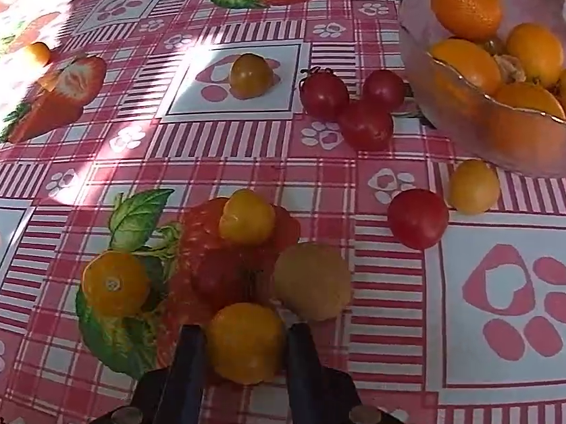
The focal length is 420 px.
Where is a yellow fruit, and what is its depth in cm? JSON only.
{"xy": [244, 335], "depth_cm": 11.5}
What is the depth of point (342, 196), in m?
0.158
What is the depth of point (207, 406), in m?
0.125
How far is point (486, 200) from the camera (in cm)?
13.1
